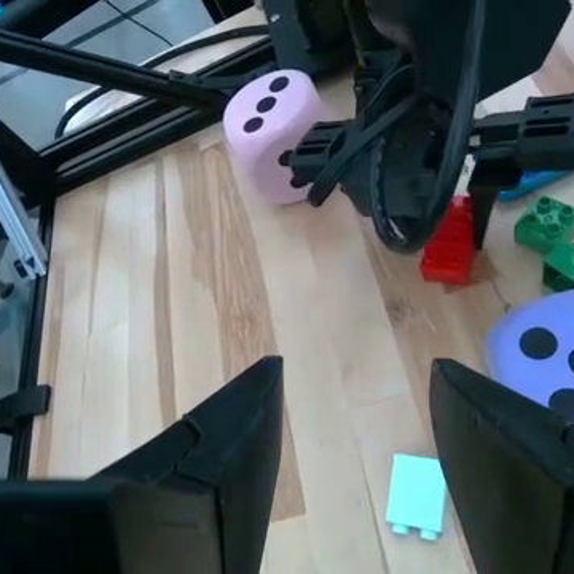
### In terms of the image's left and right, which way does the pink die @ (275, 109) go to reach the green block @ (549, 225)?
right

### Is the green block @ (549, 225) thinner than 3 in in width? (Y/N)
Y.

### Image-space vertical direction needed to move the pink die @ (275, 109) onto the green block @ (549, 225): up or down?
down

